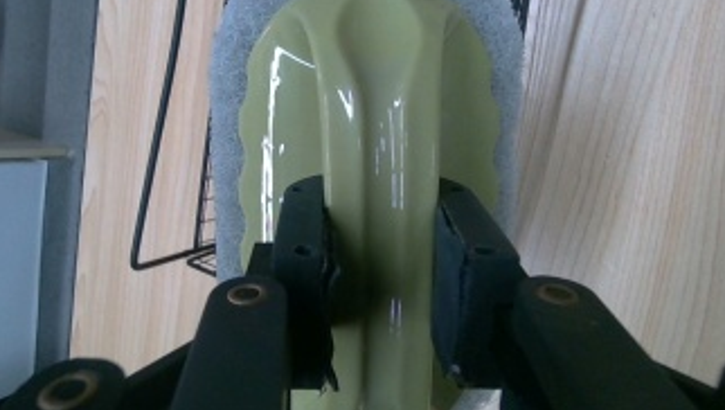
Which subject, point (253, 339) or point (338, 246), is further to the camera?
point (338, 246)

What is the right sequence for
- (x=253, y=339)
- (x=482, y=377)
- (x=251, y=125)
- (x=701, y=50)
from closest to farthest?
(x=253, y=339), (x=482, y=377), (x=251, y=125), (x=701, y=50)

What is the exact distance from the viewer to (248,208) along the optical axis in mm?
117

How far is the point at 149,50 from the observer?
376 mm

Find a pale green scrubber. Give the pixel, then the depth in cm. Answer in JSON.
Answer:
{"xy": [370, 97], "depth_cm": 8.9}

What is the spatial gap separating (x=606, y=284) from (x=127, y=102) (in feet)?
1.220

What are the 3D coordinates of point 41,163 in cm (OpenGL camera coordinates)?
(-84.1, 10.8, -120.9)

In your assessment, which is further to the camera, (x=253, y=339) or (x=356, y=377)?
(x=356, y=377)

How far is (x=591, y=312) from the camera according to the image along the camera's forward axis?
7.0 cm

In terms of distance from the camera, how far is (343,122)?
3.50 inches

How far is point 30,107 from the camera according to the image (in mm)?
1320

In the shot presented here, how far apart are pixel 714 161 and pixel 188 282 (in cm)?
35.2

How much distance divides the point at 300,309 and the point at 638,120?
0.748ft

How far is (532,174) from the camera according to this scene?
26.9 centimetres

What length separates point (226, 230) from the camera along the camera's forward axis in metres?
0.135

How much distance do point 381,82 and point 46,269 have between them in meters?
1.506

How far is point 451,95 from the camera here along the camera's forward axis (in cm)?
10.3

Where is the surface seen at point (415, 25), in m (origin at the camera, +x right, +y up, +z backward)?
(0.009, 0.032, -0.088)
